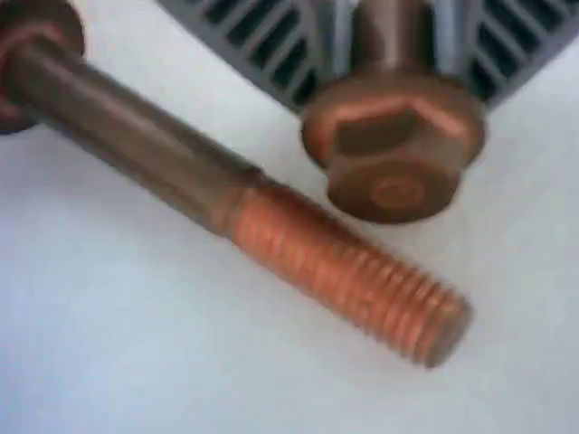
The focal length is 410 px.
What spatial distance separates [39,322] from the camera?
0.144m

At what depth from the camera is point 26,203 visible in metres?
0.128

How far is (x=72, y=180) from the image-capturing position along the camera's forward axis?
0.410 feet

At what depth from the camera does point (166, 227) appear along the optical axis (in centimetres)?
13.1

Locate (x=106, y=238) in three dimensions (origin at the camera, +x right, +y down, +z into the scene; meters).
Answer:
(-0.059, 0.006, 0.132)

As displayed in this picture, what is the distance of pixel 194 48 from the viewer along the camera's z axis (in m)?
0.111

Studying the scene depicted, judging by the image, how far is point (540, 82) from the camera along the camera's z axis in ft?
0.373

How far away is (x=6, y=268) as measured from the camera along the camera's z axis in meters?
0.136

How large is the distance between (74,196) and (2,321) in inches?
2.28

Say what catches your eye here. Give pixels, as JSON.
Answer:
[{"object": "loose bolt", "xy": [272, 227]}]

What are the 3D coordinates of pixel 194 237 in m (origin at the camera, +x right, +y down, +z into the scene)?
(-0.031, 0.006, 0.132)

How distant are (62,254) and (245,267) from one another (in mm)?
60

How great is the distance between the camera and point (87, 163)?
0.403 ft
